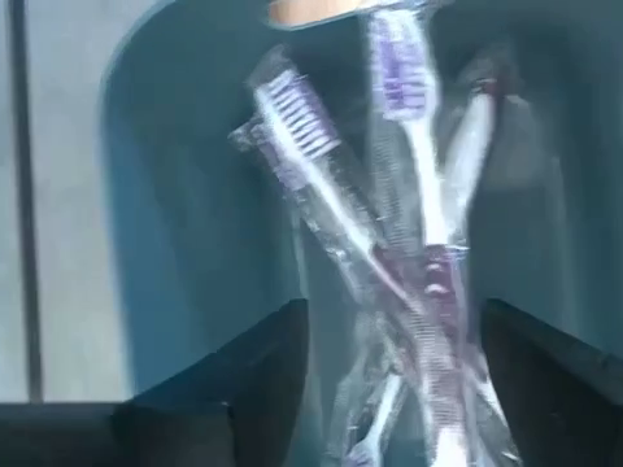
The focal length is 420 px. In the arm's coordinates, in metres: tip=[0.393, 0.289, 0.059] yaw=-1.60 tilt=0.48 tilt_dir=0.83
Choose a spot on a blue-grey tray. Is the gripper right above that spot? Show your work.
Blue-grey tray: pixel (194, 219)
Spot straight below the gripper: (448, 278)
Error right in the picture ≈ -0.074 m
Error up in the picture ≈ 0.024 m
Picture right, in the arm's axes = (cos(yaw), sin(yaw)) = (cos(-1.60), sin(-1.60)) = (-0.029, -1.000)
Picture up, in the arm's axes = (-sin(yaw), cos(yaw)) = (1.000, -0.029)
Move = error right × picture right + error up × picture up = -0.074 × (-0.029, -1.000) + 0.024 × (1.000, -0.029) = (0.026, 0.073) m
New position = tip + move = (0.393, 0.289) + (0.026, 0.073) = (0.419, 0.362) m
Distance to move = √(0.026² + 0.073²) = 0.077 m
Lined up (within 0.02 m)? 0.077 ≥ 0.02, so no
